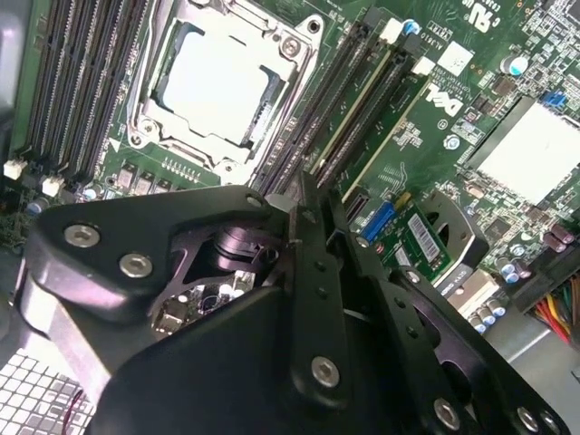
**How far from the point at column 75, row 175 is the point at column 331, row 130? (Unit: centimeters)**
Roughly 14.5 cm in a straight line.

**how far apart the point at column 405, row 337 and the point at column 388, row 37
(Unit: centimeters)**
Estimated: 12.6 cm.

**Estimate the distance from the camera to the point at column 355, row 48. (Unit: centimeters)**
The point at column 355, row 48 sits about 16.8 cm away.

